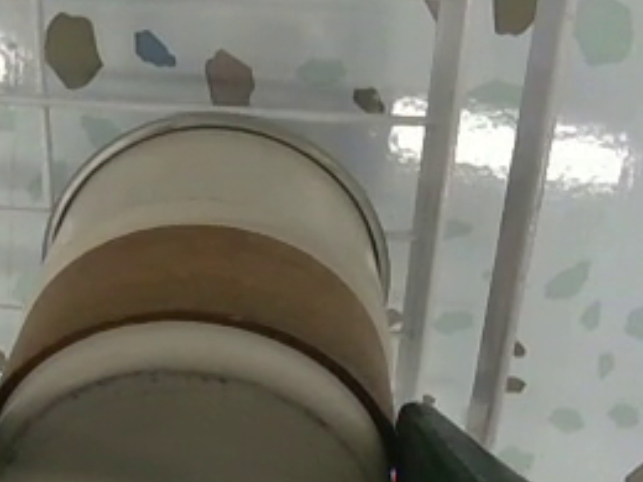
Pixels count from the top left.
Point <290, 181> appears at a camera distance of nineteen centimetres.
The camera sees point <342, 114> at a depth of twenty-five centimetres.
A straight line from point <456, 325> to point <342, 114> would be seven centimetres long.
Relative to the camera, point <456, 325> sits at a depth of twenty-eight centimetres.
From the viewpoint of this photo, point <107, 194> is nineteen centimetres away.
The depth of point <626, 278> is twenty-eight centimetres.
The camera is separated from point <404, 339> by twenty-eight centimetres.
